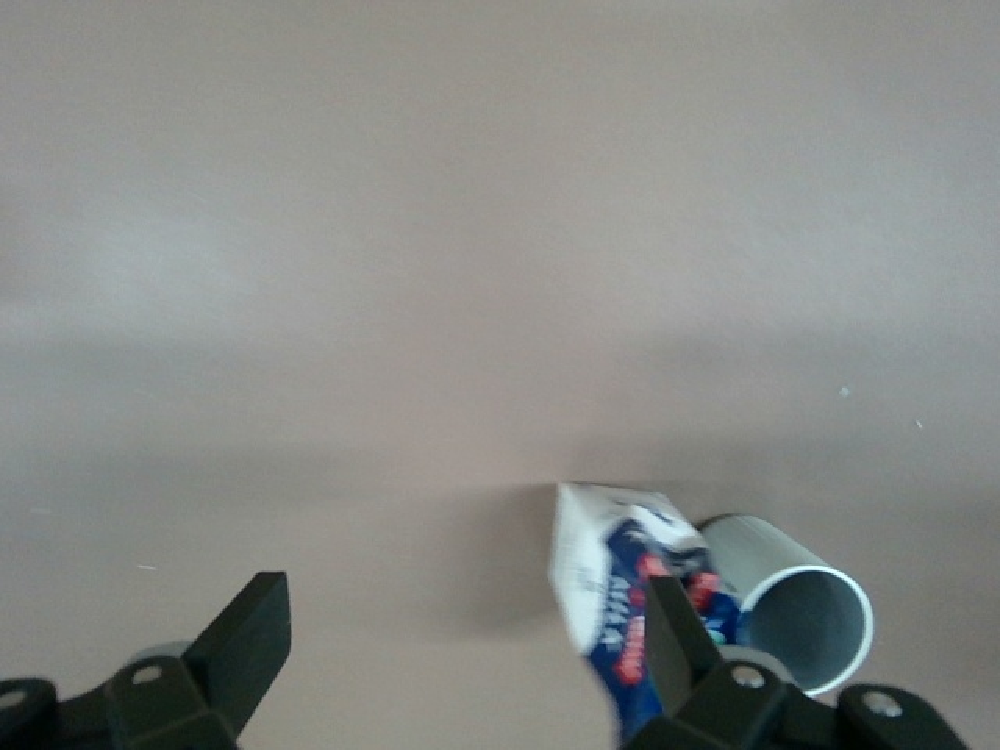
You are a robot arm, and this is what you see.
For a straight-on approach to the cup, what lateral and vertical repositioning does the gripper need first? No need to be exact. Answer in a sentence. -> Aligning the claw with the cup in the end effector's frame takes 21 cm right and 11 cm down.
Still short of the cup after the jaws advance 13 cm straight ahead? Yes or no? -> Yes
